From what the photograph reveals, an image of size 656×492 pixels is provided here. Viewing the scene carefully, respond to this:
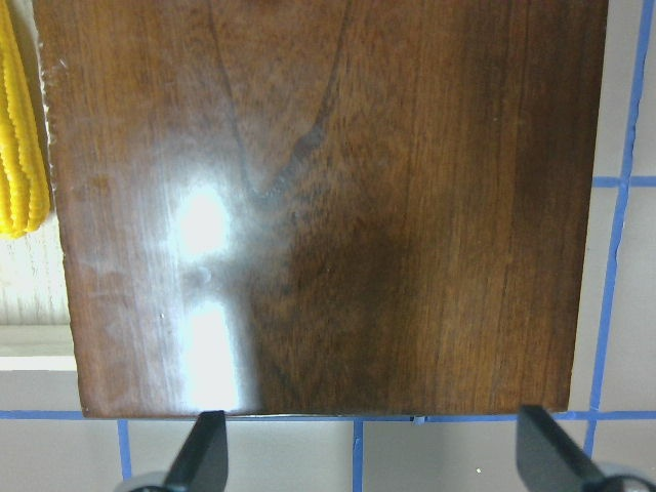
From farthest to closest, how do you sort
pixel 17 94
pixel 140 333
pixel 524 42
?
pixel 17 94 → pixel 140 333 → pixel 524 42

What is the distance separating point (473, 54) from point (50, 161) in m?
0.20

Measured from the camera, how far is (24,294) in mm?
334

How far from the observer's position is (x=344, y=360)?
244 millimetres

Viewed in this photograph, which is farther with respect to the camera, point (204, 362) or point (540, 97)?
point (204, 362)

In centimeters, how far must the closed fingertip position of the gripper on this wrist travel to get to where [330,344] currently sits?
8.4

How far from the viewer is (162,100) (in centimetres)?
21.9

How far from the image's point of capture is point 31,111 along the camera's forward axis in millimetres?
292

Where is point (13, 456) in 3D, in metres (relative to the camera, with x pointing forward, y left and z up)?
(0.491, 0.330, -0.217)

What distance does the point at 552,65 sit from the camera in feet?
0.71

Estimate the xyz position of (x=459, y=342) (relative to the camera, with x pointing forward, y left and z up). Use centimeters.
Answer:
(24.2, -6.6, -4.8)

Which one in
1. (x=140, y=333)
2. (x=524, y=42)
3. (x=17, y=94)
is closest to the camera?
(x=524, y=42)

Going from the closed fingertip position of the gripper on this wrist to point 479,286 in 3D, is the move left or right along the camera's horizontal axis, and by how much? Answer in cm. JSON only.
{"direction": "right", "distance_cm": 6.1}

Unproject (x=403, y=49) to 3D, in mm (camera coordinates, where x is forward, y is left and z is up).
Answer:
(215, -33, 90)

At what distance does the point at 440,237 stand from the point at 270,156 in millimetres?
91

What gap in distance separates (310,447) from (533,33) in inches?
16.69

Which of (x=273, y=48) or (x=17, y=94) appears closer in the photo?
(x=273, y=48)

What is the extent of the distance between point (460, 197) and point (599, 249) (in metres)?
0.30

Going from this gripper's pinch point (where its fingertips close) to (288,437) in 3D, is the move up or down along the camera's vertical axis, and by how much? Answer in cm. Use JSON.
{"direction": "down", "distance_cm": 13.6}

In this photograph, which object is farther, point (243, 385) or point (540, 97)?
point (243, 385)

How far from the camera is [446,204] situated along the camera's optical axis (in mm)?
229

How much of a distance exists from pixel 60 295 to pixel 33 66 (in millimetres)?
153

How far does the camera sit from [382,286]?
0.24m

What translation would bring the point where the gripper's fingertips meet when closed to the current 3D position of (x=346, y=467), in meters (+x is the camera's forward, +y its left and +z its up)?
(0.334, -0.004, -0.171)

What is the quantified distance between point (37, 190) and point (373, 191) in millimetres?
208

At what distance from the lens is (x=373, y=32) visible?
21.3 centimetres

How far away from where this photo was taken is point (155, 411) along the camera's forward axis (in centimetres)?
24.9
